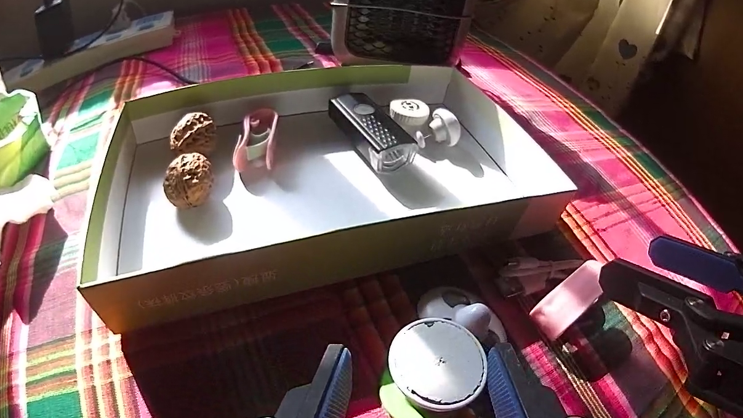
Comparing the white cardboard box at (321, 263) and the round white-lidded container at (437, 371), the smaller distance from the camera belongs to the round white-lidded container.
